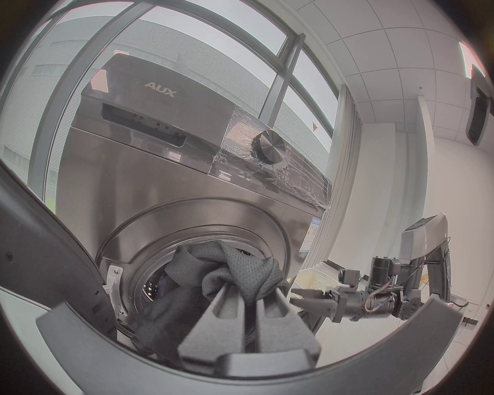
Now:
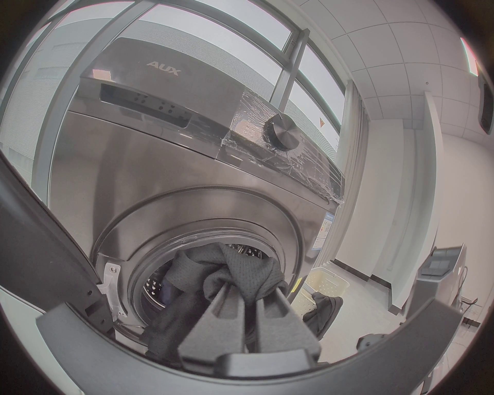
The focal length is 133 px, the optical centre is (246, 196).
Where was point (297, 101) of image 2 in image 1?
[291, 104]
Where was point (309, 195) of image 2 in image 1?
[295, 202]
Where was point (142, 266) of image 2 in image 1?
[143, 267]
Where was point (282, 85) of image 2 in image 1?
[276, 89]
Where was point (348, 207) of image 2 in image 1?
[340, 209]
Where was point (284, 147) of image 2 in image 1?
[270, 161]
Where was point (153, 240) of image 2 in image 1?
[153, 244]
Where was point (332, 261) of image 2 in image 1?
[325, 261]
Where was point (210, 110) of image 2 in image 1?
[203, 130]
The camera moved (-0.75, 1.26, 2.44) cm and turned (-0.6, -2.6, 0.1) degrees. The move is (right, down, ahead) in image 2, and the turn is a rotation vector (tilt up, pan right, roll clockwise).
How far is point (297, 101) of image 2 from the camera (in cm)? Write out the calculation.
Same point in image 1: (291, 104)
Lens distortion: too large to triangulate
Depth by eye ≈ 114.6 cm
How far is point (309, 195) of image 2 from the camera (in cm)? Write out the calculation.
Same point in image 1: (295, 202)
Lens distortion: small
With the camera's turn undone = (295, 202) rotated by (0.6, 2.6, -0.1) degrees = (302, 201)
Shift in x = 302 - 309 = -7 px, too small to triangulate
Depth by eye ≈ 26.0 cm
